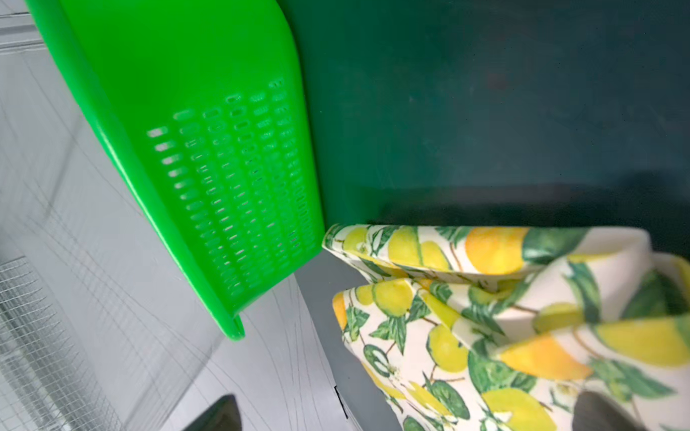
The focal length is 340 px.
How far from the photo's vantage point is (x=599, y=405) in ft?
0.229

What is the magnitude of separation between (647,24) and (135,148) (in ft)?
0.596

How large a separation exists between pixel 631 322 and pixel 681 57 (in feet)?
0.145

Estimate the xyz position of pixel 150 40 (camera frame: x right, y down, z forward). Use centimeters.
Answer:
(-7.9, -6.9, 16.0)

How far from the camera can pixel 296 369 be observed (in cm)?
75.7

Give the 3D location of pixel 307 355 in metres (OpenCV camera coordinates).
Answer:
(-0.076, 0.289, 0.763)

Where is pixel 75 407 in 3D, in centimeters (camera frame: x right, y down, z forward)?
(-42.0, 28.7, 61.9)

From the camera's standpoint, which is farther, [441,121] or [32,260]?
[32,260]

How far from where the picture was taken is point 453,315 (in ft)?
0.375

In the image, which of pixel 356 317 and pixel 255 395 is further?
pixel 255 395

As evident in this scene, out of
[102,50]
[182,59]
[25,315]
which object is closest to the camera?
[102,50]

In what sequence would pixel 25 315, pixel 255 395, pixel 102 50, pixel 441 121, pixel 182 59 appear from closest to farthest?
pixel 441 121, pixel 102 50, pixel 182 59, pixel 25 315, pixel 255 395

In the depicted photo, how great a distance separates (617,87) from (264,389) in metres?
0.797

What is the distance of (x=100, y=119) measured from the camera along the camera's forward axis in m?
0.147

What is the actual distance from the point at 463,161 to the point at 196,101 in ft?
0.437

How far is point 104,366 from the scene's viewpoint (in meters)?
0.637

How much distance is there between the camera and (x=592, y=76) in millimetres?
63

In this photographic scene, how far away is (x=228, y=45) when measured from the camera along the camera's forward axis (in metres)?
0.180

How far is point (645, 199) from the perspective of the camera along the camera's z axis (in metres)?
0.060

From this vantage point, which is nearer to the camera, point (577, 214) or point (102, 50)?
point (577, 214)

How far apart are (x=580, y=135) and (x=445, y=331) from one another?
0.080 metres

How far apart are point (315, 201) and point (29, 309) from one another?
56.4 cm

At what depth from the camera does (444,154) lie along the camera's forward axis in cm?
11.5
